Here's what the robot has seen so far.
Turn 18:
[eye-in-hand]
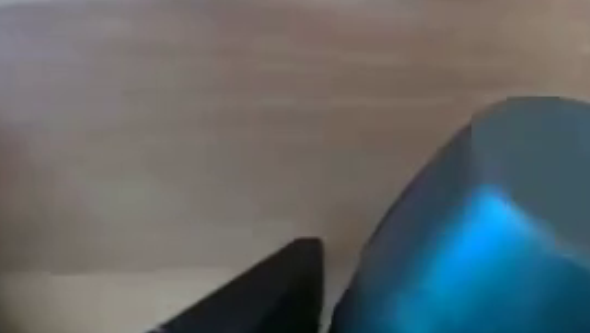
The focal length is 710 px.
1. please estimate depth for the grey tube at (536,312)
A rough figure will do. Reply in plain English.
About 7 cm.
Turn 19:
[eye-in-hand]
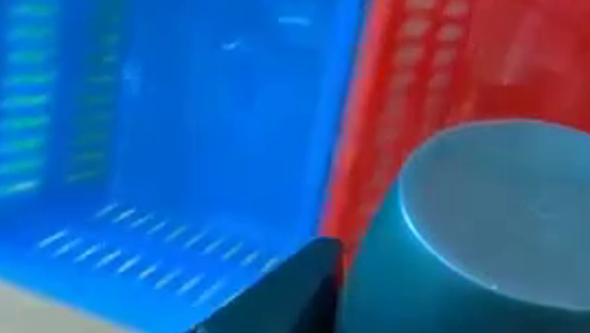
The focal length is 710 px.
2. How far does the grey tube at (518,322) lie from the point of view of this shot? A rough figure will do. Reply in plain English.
7 cm, roughly.
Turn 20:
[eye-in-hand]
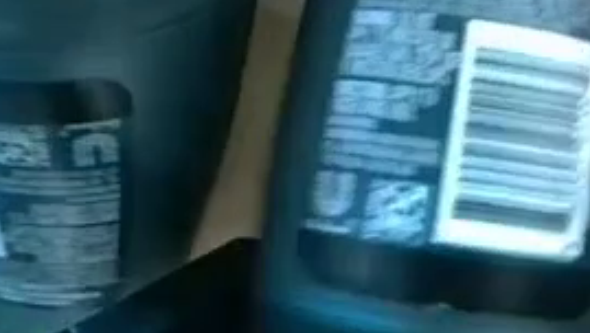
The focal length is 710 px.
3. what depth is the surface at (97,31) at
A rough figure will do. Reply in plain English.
Roughly 8 cm.
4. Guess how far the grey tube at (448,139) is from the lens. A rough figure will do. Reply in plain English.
7 cm or so.
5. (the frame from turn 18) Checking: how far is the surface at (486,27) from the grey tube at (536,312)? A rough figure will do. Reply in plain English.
4 cm
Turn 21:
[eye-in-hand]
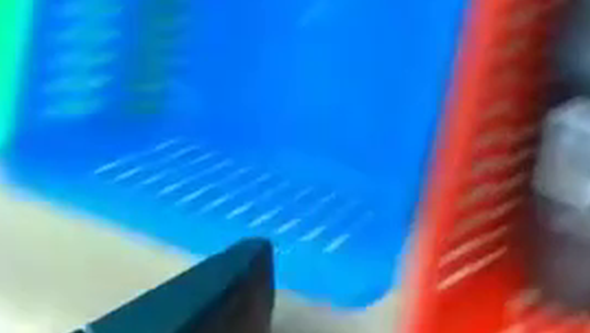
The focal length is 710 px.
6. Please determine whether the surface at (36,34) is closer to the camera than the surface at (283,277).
no
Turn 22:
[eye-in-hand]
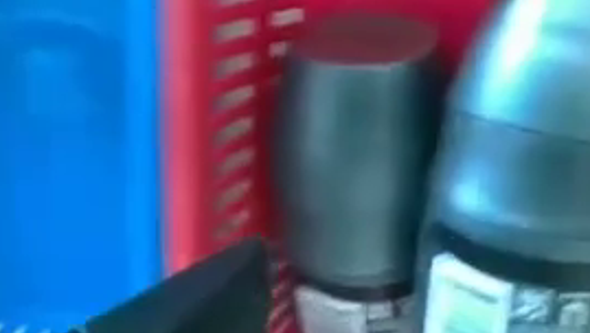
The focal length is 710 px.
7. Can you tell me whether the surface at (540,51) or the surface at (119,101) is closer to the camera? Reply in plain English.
The surface at (540,51), I think.
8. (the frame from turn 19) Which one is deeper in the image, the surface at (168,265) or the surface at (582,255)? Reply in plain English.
That would be the surface at (168,265).
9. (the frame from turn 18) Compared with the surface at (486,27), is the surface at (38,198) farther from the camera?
yes
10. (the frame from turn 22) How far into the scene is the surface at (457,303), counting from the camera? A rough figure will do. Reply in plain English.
About 13 cm from the camera.
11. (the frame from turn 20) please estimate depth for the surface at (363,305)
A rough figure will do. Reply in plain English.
The surface at (363,305) sits about 7 cm away.
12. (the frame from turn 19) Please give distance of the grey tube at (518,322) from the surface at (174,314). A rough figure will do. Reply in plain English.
I'd say 15 cm.
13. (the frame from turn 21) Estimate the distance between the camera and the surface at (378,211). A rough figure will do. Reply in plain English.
That's 21 cm.
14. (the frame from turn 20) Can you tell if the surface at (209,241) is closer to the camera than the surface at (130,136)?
no
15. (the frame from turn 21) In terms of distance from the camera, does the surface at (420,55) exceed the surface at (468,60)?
yes
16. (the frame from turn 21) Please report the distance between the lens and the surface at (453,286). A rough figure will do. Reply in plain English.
Somewhere near 17 cm.
